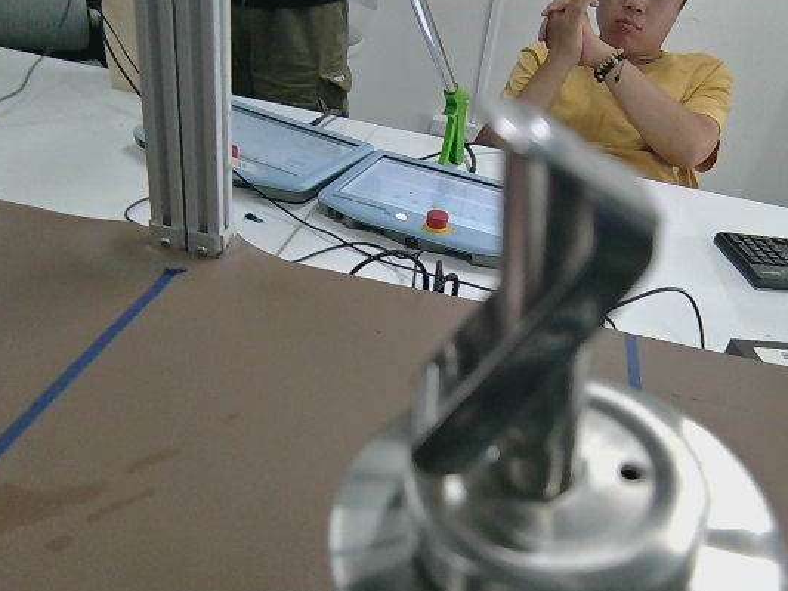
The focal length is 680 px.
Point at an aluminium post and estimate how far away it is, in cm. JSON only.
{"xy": [192, 111], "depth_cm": 52.7}
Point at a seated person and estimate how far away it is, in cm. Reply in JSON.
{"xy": [633, 52], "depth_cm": 146.9}
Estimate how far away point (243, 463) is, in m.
0.425
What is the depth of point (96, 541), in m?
0.364
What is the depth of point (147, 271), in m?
0.574
